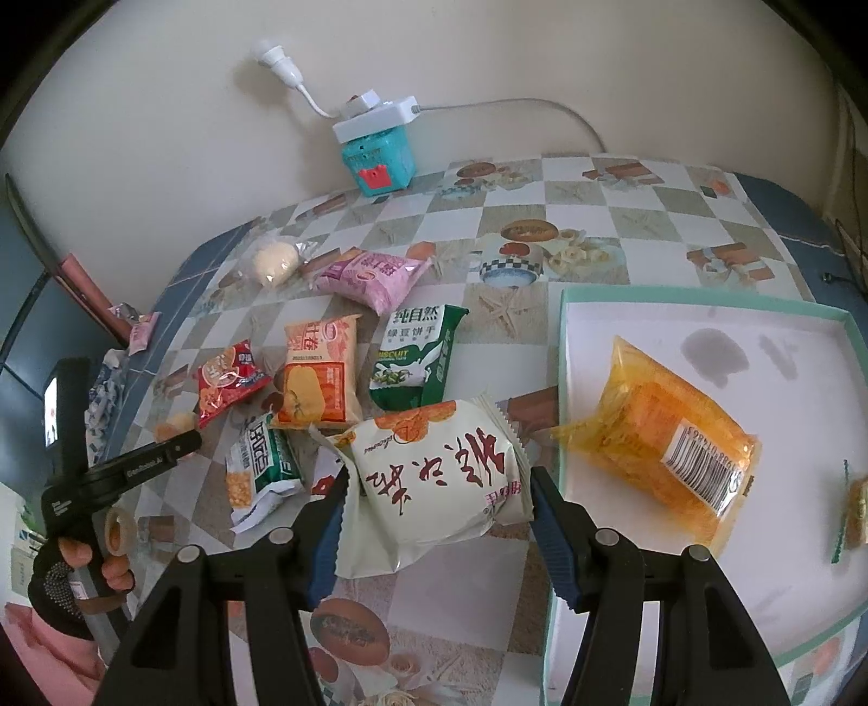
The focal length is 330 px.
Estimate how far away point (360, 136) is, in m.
0.343
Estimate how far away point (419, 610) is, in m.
0.148
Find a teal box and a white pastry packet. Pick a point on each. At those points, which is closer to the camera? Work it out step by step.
Teal box: at (381, 163), depth: about 36.5 cm
White pastry packet: at (435, 474), depth: about 10.3 cm
Comparison: 10.3 < 36.5
Closer: white pastry packet
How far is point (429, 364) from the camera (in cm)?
19.8
